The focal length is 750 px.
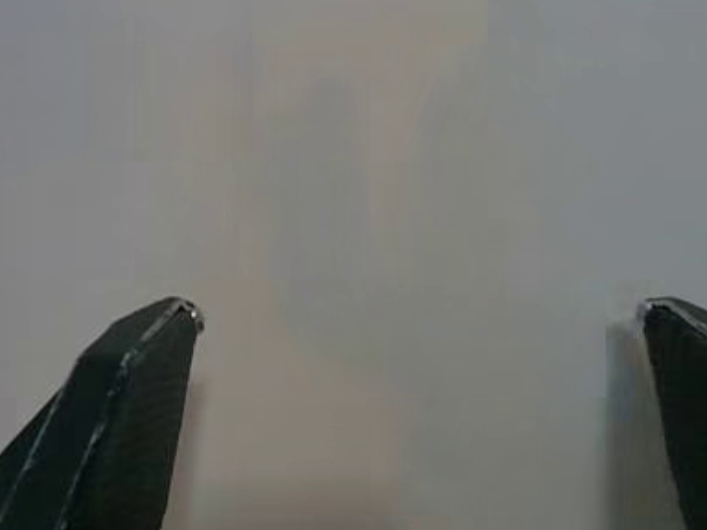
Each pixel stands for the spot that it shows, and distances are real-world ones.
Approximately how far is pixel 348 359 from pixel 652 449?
0.054 metres

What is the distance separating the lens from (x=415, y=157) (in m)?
0.155

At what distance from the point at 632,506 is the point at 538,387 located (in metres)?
0.023

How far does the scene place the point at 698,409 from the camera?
0.088 m

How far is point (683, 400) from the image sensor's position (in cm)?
9.2

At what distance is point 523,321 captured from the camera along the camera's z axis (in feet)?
0.430

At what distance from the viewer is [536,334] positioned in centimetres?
12.9

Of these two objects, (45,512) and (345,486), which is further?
(345,486)

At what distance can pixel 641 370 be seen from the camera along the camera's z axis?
121 mm

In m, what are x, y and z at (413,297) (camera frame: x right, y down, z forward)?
(0.011, 0.006, 0.140)

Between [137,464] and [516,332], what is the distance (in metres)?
0.071

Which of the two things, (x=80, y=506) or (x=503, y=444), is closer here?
(x=80, y=506)

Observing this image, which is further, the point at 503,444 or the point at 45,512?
the point at 503,444

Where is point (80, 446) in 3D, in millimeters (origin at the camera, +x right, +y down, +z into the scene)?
(-26, 18, 73)

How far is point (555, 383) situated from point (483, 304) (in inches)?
0.77

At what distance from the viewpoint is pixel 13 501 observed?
6.9 cm

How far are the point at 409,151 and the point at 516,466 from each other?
0.068m

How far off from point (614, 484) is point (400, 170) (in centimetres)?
7.4

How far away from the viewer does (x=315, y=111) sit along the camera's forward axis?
17.0 cm

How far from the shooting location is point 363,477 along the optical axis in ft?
0.417

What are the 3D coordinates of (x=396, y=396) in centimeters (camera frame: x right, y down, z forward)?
(0.8, 2.3, 13.2)
